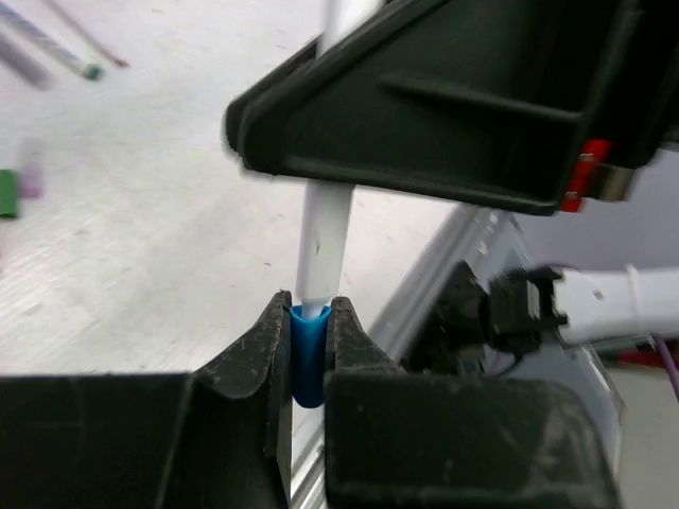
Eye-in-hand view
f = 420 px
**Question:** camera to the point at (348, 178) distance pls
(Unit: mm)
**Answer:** Somewhere near 97 millimetres.

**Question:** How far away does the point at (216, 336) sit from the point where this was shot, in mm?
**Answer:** The camera is 339 millimetres from the point at (216, 336).

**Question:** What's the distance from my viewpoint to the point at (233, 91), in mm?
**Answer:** 408 millimetres from the camera.

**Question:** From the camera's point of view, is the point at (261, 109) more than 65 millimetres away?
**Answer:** yes

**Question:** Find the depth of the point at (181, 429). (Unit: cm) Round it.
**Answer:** Roughly 4 centimetres from the viewpoint.

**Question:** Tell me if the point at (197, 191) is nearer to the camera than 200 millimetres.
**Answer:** no

